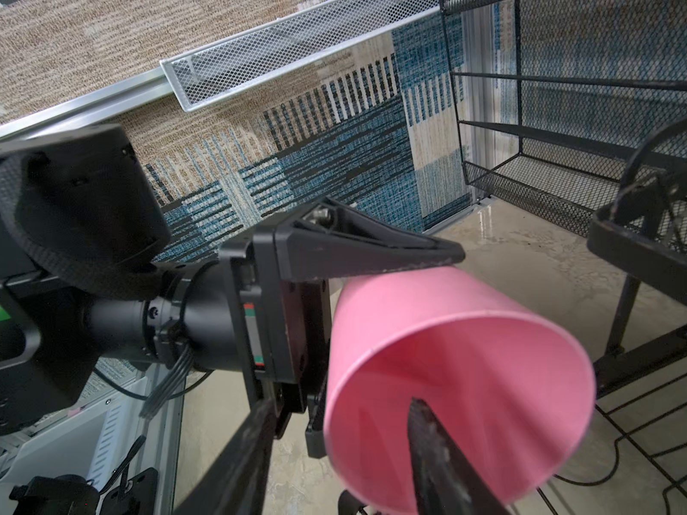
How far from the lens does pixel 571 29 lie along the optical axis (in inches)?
15.79

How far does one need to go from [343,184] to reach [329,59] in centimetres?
19.3

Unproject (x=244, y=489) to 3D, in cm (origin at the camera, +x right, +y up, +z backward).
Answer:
(-2.3, -5.1, -6.8)

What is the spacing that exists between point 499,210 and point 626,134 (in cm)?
21.0

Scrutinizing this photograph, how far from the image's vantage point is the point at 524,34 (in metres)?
0.452

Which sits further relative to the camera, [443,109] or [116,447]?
[443,109]

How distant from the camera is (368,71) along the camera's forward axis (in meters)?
0.485

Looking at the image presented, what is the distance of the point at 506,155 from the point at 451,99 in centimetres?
14.6

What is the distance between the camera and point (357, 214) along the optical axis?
5.81 inches

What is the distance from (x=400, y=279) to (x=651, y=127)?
0.470 m

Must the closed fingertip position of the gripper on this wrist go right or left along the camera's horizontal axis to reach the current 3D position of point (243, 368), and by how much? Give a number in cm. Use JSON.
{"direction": "left", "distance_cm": 4.2}

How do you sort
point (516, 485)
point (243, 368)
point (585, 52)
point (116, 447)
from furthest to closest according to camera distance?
point (116, 447)
point (585, 52)
point (243, 368)
point (516, 485)

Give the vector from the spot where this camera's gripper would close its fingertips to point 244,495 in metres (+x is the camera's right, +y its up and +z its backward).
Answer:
(-0.021, -0.003, 0.026)

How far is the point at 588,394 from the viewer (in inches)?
3.60

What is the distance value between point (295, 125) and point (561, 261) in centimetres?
46.2

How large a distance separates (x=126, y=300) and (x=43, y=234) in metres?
0.040

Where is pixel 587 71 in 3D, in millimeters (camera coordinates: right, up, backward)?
(344, 246, -409)

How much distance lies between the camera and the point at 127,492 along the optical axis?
1.239 feet

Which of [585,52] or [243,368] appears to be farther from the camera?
[585,52]

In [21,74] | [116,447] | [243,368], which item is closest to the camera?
[243,368]

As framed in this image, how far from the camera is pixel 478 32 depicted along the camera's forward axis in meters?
0.500

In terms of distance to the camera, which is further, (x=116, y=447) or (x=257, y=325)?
(x=116, y=447)

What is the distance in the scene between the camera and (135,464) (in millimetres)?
413

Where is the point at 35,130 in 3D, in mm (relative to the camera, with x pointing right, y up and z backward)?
(-380, 147, -353)

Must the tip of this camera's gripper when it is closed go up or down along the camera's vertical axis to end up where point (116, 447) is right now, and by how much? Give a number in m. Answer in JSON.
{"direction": "down", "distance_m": 0.225}

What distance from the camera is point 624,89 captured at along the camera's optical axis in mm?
377

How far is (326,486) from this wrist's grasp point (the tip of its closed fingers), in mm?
292
